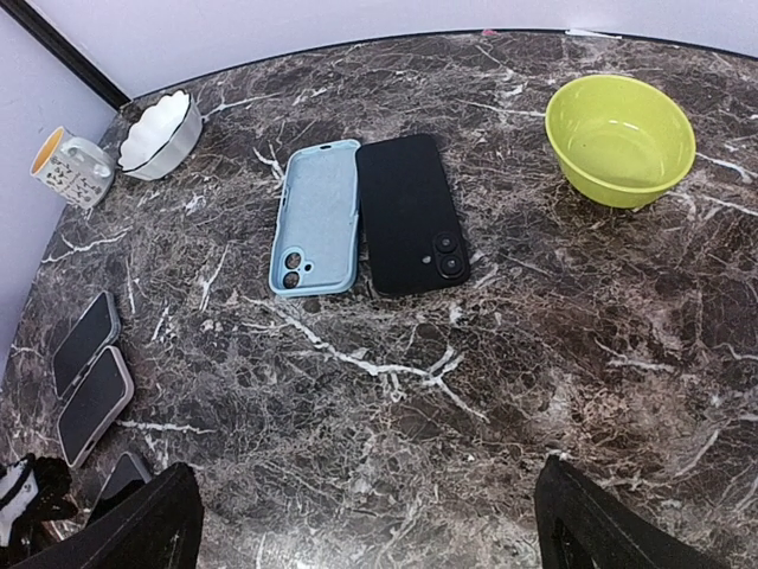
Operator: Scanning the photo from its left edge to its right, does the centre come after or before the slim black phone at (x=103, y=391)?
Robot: after
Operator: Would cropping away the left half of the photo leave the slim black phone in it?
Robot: no
